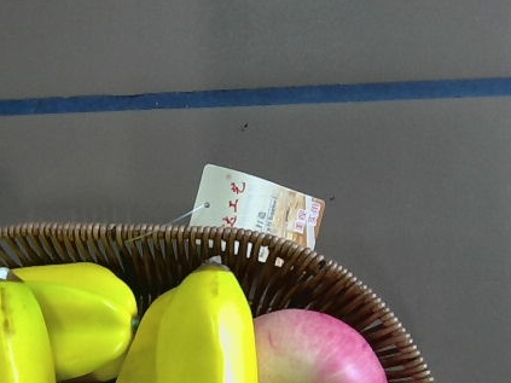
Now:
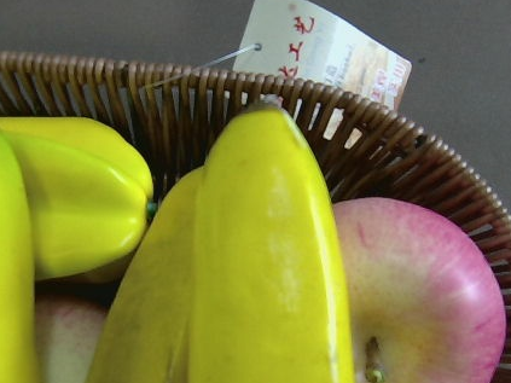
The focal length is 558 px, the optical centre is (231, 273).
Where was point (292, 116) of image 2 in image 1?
[233, 252]
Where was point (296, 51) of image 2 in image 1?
[234, 205]
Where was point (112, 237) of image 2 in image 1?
[108, 347]
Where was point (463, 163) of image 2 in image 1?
[354, 278]
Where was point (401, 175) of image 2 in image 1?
[316, 287]
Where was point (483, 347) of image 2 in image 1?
out of view
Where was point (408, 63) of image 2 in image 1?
[322, 201]
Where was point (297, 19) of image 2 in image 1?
[233, 184]
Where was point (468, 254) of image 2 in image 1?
[346, 345]
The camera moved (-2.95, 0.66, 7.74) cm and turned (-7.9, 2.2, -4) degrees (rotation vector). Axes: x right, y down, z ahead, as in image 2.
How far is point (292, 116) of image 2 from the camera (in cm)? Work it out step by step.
Same point in image 1: (233, 252)
Lens distortion: small
Without the rotation = (233, 252) rotated by (7.9, -2.2, 4) degrees = (216, 174)
Shift in x = 216 - 292 = -76 px
Pixels from centre = 216 - 231 = -15 px
Depth = (focal length * move right - pixels from centre * move ahead) / shift = (558 * (-2.95) - (-15) * 7.74) / (-76) = (-1646.1 - (-116.1)) / (-76) = -1530 / (-76) = 20.1 cm
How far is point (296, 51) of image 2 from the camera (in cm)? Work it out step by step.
Same point in image 1: (234, 205)
Lens distortion: small
Without the rotation = (234, 205) rotated by (7.9, -2.2, 4) degrees = (220, 125)
Shift in x = 220 - 296 = -76 px
Pixels from centre = 220 - 231 = -11 px
Depth = (focal length * move right - pixels from centre * move ahead) / shift = (558 * (-2.95) - (-11) * 7.74) / (-76) = (-1646.1 - (-85.14)) / (-76) = -1560.96 / (-76) = 20.5 cm
